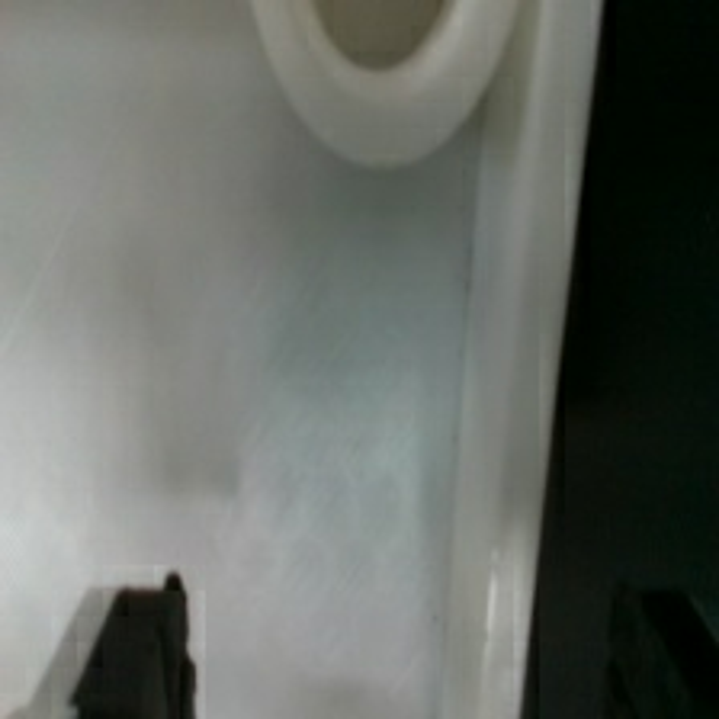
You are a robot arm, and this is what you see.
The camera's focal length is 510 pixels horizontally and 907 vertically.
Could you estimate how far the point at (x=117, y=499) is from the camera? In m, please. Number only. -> 0.10
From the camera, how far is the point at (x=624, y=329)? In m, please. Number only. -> 0.10
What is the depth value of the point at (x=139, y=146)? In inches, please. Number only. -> 4
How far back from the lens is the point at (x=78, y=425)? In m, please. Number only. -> 0.10
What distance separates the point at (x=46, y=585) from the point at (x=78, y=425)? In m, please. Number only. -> 0.02
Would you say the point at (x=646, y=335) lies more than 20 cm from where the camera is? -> Nope.
